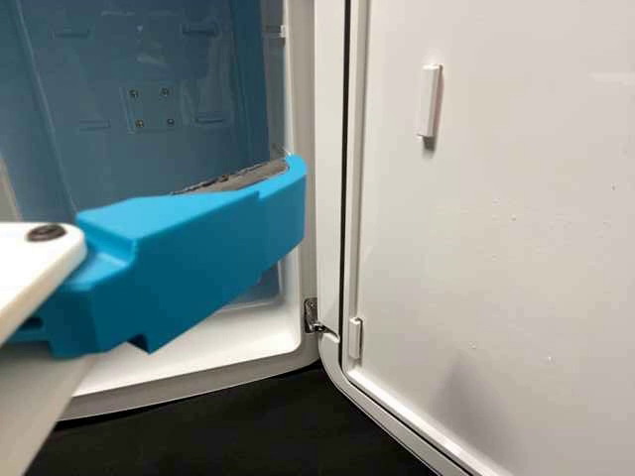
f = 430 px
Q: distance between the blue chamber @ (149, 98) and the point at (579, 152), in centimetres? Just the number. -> 41
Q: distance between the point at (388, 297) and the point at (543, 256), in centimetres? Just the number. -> 11
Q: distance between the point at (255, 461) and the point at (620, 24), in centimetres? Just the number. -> 33
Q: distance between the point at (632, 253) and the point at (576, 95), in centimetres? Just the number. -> 7
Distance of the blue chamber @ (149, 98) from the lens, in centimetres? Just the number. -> 45
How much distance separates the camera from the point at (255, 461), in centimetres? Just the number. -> 32
